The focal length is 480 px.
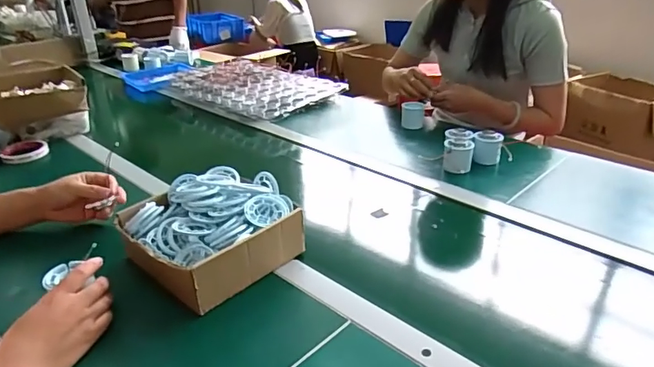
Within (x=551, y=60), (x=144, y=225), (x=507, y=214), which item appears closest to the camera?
(x=144, y=225)

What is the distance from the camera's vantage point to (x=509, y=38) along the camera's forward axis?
116.1 centimetres

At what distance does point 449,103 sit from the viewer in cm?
119.3

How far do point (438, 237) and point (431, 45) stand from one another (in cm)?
55.0

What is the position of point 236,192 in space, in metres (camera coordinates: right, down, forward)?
(-0.133, 0.013, 0.712)

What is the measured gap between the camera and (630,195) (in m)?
0.867

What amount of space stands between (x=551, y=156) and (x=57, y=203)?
0.941 meters

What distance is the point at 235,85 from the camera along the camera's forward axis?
1.396 m

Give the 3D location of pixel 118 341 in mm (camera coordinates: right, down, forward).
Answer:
(-245, 187, 571)

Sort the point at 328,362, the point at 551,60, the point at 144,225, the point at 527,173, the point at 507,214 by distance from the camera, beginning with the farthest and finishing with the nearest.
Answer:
1. the point at 551,60
2. the point at 527,173
3. the point at 507,214
4. the point at 144,225
5. the point at 328,362

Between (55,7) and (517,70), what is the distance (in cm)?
219.7

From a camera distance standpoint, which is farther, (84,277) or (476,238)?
(476,238)

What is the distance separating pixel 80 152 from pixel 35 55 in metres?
0.904

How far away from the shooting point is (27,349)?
1.652 feet

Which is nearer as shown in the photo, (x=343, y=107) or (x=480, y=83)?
(x=480, y=83)

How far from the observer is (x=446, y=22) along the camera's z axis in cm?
128.8

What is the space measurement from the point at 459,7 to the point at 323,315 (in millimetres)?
955

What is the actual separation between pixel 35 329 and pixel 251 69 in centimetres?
112.4

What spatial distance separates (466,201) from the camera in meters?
0.851

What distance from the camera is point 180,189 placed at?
721 mm

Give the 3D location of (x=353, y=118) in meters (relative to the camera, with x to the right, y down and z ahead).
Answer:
(0.074, -0.183, 1.370)

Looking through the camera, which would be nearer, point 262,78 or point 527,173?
point 527,173

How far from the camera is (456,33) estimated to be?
125.9 centimetres
